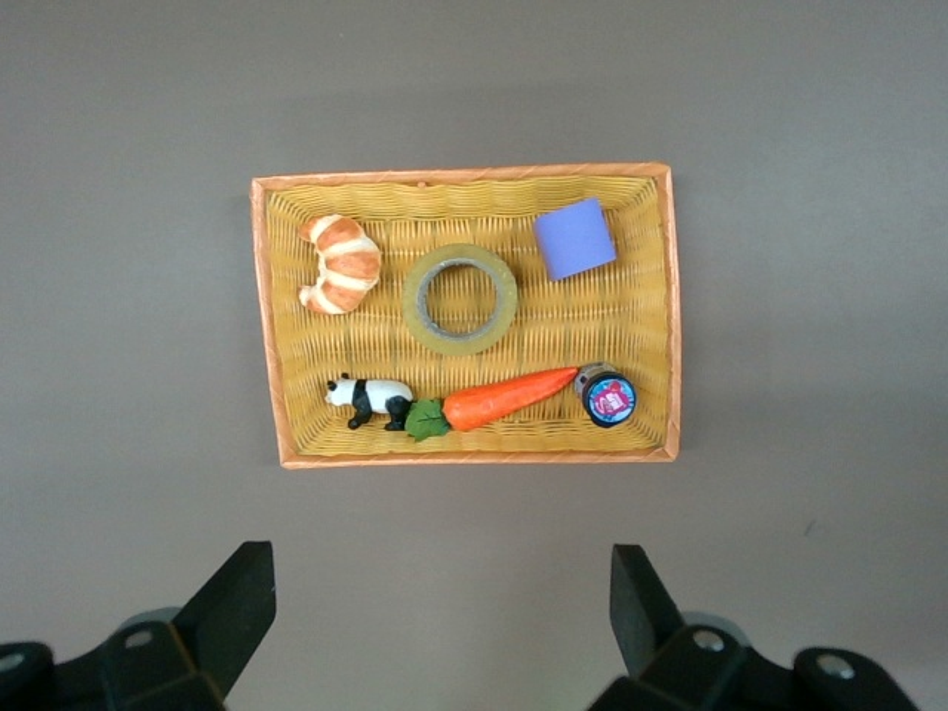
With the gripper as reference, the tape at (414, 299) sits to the left.
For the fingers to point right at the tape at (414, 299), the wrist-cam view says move up.
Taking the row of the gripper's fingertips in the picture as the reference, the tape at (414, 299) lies above it.
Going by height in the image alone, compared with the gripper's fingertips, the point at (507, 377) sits higher.
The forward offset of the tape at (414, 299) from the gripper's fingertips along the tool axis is 0.404 m.
